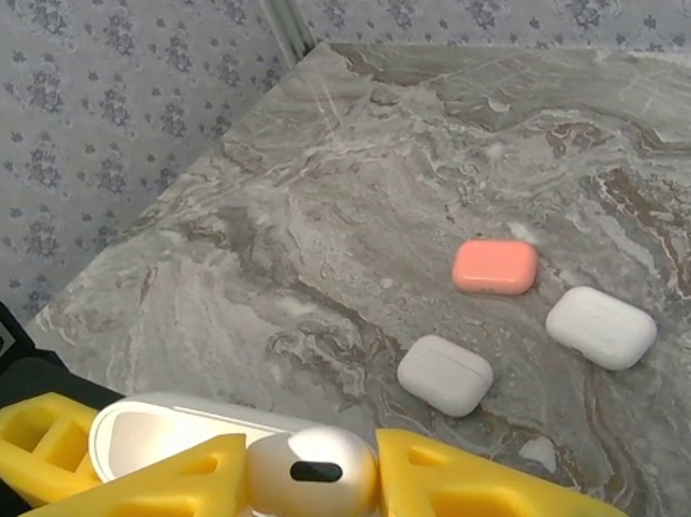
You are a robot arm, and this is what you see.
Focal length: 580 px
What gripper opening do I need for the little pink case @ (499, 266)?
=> 5.8 centimeters
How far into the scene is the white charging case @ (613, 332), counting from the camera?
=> 34.9 centimeters
